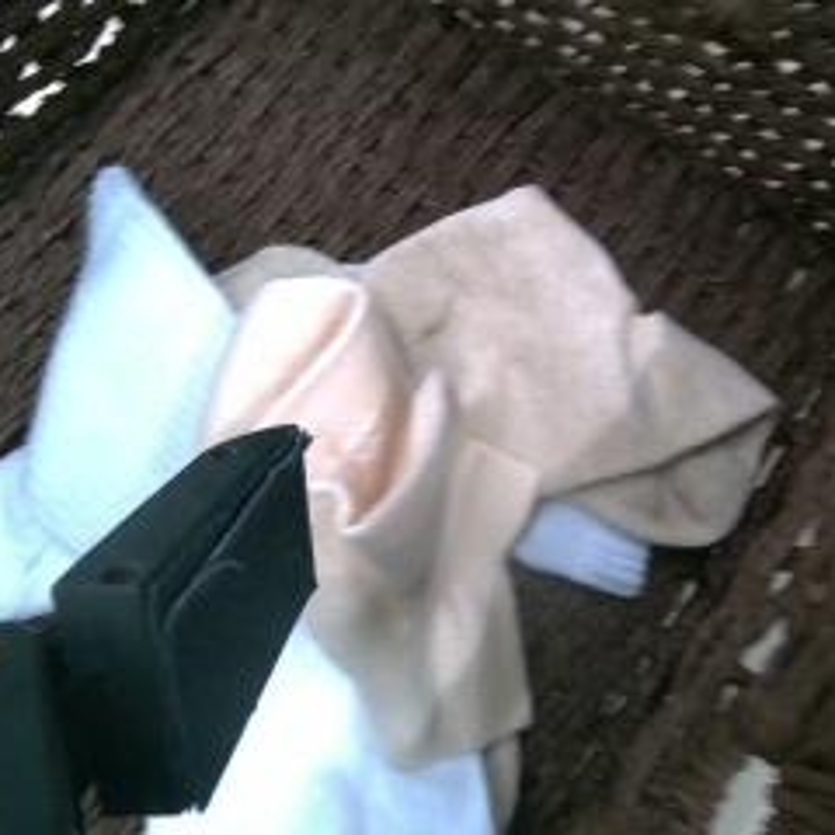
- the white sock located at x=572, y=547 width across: 0.017 m.
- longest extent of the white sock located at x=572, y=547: 0.034 m.
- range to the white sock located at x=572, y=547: 0.206 m.
